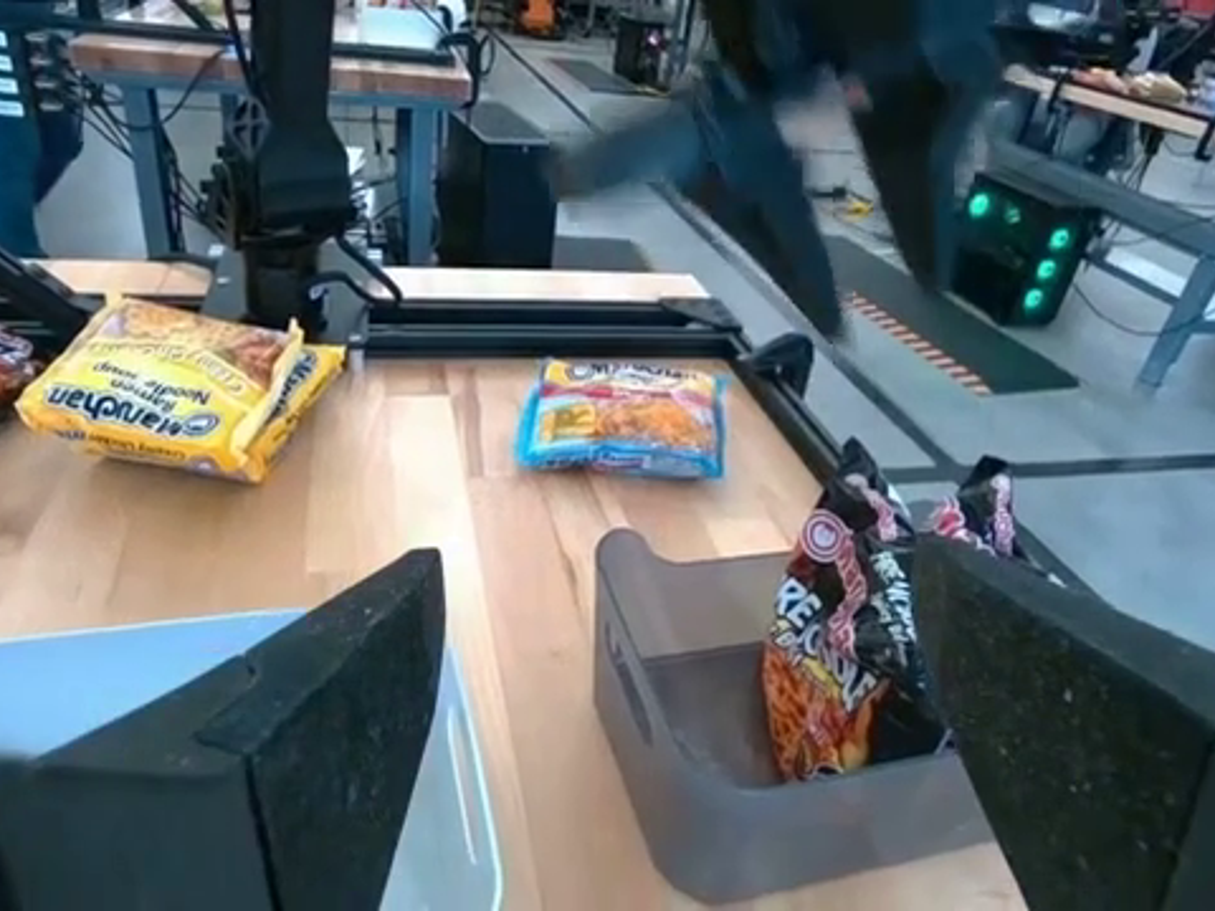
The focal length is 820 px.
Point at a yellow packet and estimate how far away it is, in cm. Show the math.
Position in the image: (160, 390)
Edge pixels: (51, 365), (273, 404)
Size in the image = √((273 - 51)² + (404 - 365)²) = 225 px
Actual size ≈ 12.5 cm
Depth = focal length · actual size / size in the image = 820 · 12.5 / 225 = 45.6 cm
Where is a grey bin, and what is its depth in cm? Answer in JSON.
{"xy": [750, 836], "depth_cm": 28.5}
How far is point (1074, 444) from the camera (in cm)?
243.9
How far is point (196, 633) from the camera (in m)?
0.296
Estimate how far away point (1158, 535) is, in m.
2.073
